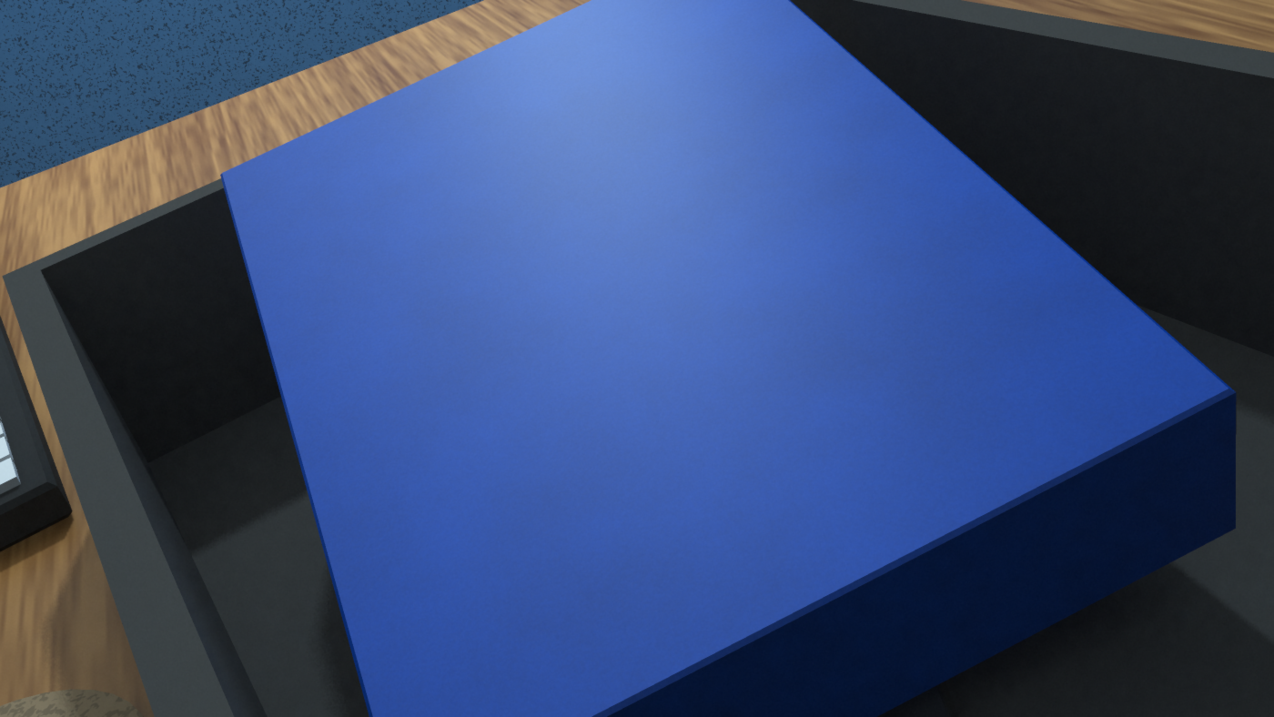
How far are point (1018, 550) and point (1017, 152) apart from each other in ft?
0.562

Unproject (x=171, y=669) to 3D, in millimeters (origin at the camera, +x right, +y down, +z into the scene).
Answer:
(-75, 50, 227)

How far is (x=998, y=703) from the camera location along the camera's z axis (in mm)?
267

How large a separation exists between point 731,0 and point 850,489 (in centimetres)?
17.5

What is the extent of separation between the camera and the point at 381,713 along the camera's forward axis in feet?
0.788

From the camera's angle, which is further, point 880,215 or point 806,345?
point 880,215

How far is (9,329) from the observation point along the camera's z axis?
605mm

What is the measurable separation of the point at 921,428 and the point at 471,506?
0.086m

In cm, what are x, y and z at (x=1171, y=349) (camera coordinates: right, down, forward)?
(9.4, -0.2, 24.7)

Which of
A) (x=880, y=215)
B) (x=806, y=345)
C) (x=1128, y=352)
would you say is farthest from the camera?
(x=880, y=215)

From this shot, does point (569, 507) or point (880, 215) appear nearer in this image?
point (569, 507)

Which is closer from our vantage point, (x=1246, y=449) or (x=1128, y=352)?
(x=1128, y=352)

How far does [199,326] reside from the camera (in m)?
0.447

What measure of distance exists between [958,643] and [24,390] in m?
0.388

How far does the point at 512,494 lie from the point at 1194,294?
18.5 centimetres

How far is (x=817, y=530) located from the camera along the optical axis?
241 mm

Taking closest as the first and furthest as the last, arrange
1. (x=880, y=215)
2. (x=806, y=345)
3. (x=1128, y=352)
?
(x=1128, y=352) < (x=806, y=345) < (x=880, y=215)

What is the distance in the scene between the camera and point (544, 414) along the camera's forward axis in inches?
11.08

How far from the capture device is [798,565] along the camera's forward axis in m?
0.237

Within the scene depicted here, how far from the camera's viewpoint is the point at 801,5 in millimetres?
445

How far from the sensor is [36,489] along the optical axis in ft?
1.432

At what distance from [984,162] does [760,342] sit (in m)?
0.151

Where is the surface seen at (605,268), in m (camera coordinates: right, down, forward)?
(-0.007, -0.020, 0.309)
